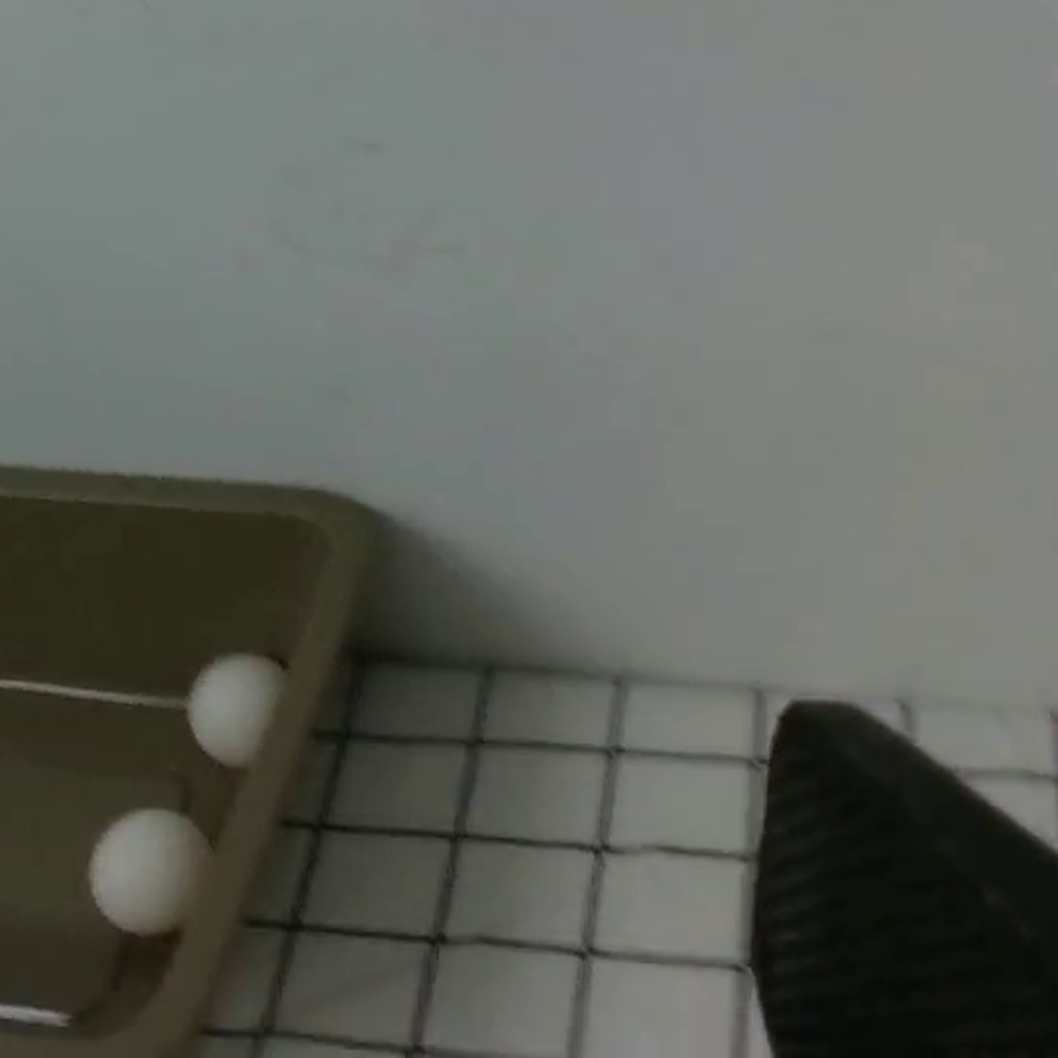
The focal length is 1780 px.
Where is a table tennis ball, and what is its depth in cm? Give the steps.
Pixel: (148, 854)
Edge pixels: (117, 927), (174, 813)
Apparent size = √((174 - 117)² + (927 - 813)²) = 127 px
Actual size ≈ 4.0 cm
Distance from the camera = focal length × actual size / apparent size = 1780 × 4.0 / 127 = 56.1 cm
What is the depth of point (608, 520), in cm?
59.2
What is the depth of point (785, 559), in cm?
58.4
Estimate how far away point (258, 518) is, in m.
0.609
